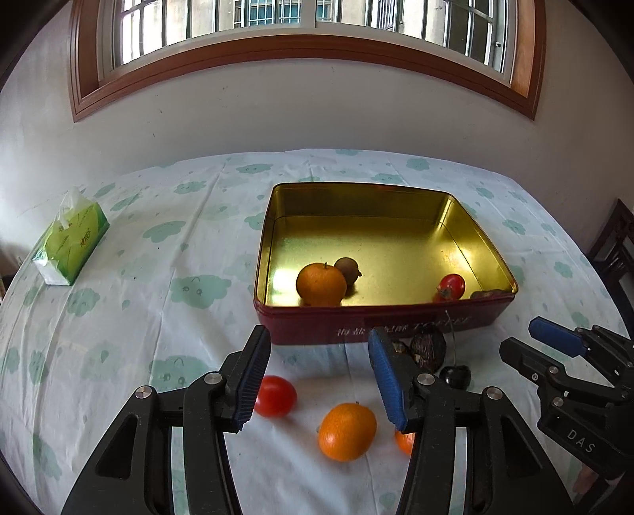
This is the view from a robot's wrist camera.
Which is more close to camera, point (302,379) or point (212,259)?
point (302,379)
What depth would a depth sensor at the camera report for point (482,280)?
Depth: 23.4cm.
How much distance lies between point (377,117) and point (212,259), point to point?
approx 55.2cm
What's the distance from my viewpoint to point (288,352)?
Roughly 18.4cm from the viewpoint.
